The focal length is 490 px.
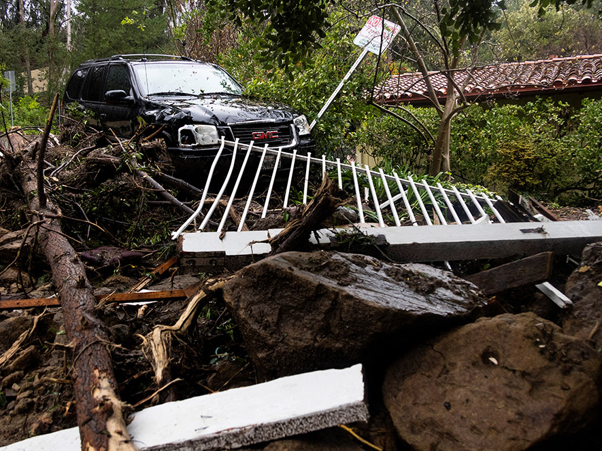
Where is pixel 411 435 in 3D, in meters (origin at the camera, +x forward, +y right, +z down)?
(2.35, 0.53, 1.01)

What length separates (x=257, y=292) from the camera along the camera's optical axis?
272 centimetres

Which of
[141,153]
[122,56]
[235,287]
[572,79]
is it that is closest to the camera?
[235,287]

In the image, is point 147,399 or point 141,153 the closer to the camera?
point 147,399

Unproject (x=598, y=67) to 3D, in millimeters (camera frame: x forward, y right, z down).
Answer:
(11118, 6743, -3588)

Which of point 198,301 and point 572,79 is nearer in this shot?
point 198,301

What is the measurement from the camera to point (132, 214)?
543 cm

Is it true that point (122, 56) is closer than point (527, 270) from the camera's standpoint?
No

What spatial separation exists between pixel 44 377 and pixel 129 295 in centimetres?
77

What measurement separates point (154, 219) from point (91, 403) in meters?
3.25

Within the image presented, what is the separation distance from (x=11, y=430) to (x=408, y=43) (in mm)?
8036

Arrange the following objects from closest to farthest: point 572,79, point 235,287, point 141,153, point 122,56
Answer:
point 235,287 < point 141,153 < point 122,56 < point 572,79

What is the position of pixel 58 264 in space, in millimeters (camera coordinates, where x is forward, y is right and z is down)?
(3586, -1783, 288)

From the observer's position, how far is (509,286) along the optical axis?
10.3 ft

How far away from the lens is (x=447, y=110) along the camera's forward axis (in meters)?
8.73

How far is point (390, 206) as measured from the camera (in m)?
4.60

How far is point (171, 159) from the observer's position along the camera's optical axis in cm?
601

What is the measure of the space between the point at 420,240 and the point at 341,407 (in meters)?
1.59

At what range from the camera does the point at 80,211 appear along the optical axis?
5390 millimetres

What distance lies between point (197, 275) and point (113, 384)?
6.14 feet

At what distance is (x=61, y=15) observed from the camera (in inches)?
976

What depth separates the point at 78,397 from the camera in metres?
2.33

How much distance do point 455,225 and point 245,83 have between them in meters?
7.58
